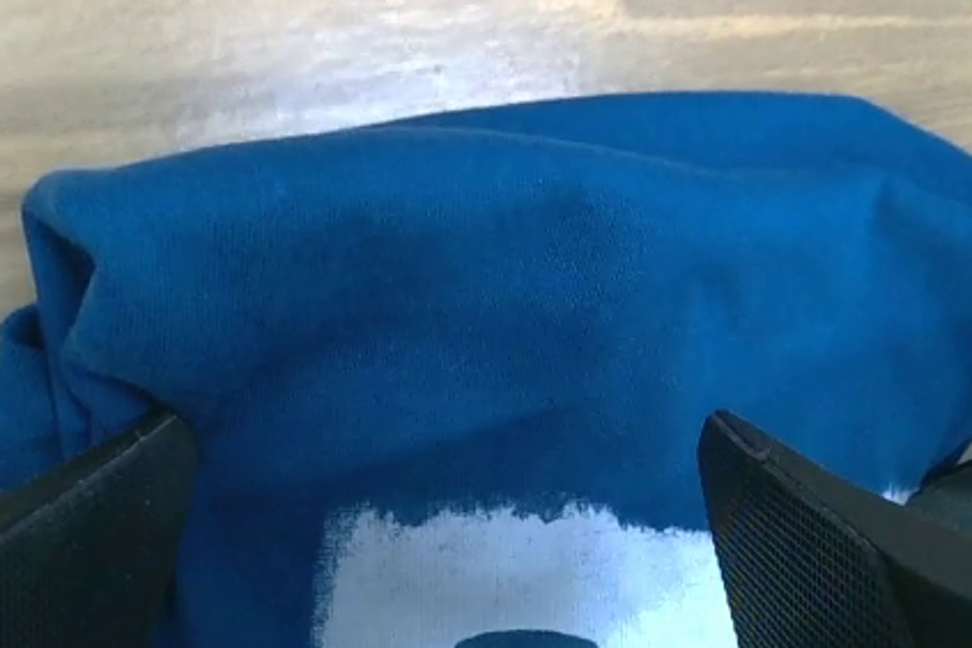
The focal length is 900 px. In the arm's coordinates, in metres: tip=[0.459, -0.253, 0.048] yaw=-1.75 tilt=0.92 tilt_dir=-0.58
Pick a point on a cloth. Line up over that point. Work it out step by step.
Cloth: pixel (449, 341)
Going straight down, the gripper lands at: (419, 425)
Gap right in the image: about 0.005 m
Gap up in the image: about 0.014 m
Image right, in the arm's axes = (cos(yaw), sin(yaw)) = (cos(-1.75), sin(-1.75)) = (-0.178, -0.984)
Image up, in the arm's axes = (-sin(yaw), cos(yaw)) = (0.984, -0.178)
Move = gap right * image right + gap up * image up = 0.005 * (-0.178, -0.984) + 0.014 * (0.984, -0.178) = (0.013, -0.007) m
Goal = tip + move = (0.459, -0.253) + (0.013, -0.007) = (0.472, -0.260) m
Length of the move = sqrt(0.013^2 + (-0.007)^2) = 0.015 m
Lined up already (within 0.02 m)? 0.015 < 0.02, so yes
